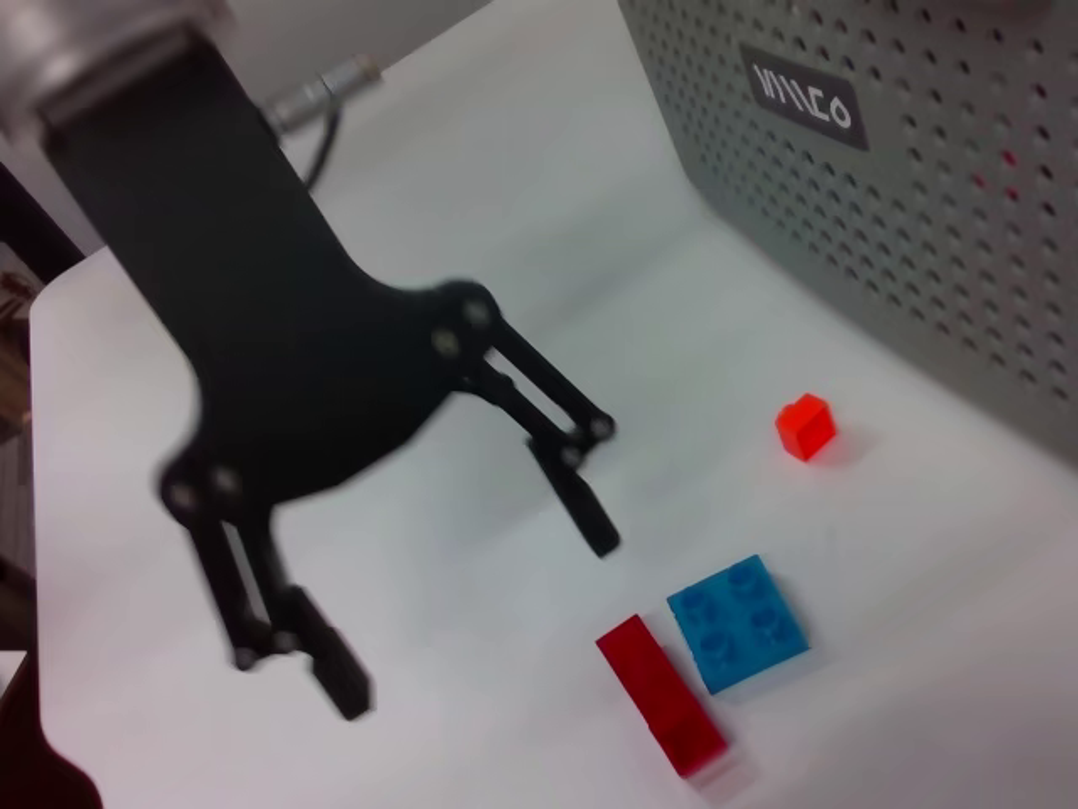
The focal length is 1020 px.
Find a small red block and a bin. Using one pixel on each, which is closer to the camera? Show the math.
Small red block: pixel (807, 427), depth ≈ 33.2 cm
Bin: pixel (944, 203), depth ≈ 26.4 cm
Compare the depths: 26.4 < 33.2
Closer: bin
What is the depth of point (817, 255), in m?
0.352
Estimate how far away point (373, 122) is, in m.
0.648
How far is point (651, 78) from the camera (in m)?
0.410
